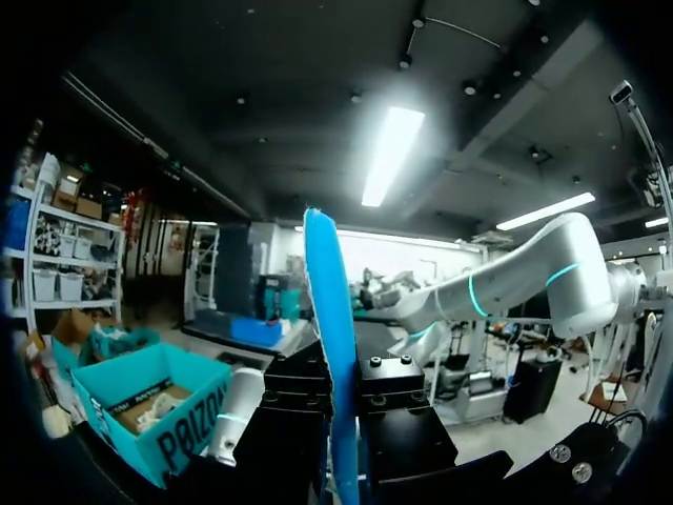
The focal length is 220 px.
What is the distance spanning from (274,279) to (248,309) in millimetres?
371

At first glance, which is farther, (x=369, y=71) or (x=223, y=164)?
(x=223, y=164)

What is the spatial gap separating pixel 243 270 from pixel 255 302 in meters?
0.282

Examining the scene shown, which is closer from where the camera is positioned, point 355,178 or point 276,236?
point 355,178

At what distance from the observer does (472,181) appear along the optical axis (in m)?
2.874

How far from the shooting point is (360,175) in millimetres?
3481

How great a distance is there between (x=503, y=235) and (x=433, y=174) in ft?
9.288

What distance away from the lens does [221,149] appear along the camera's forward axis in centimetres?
290.7

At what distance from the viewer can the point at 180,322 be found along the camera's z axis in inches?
148.65

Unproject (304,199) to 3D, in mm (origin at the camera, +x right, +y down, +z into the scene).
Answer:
(-864, -1333, 4829)

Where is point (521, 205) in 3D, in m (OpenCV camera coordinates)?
(3.264, -0.973, 3.025)

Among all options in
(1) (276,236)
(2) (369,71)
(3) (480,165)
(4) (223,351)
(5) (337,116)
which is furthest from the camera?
(1) (276,236)

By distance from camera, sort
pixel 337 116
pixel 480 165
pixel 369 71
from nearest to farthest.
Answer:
pixel 369 71, pixel 337 116, pixel 480 165

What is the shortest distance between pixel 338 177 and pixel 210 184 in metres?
2.275

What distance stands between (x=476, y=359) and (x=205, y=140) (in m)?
4.214

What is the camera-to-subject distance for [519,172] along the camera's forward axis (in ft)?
7.253

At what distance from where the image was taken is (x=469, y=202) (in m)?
3.546

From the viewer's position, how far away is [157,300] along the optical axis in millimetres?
3351

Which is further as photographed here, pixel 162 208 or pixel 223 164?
pixel 162 208

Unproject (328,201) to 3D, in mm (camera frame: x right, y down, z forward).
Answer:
(-313, -1256, 4769)

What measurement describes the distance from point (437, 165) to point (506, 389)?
2716 millimetres

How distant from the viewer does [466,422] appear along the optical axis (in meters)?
1.244

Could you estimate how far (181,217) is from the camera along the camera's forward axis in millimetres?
3889
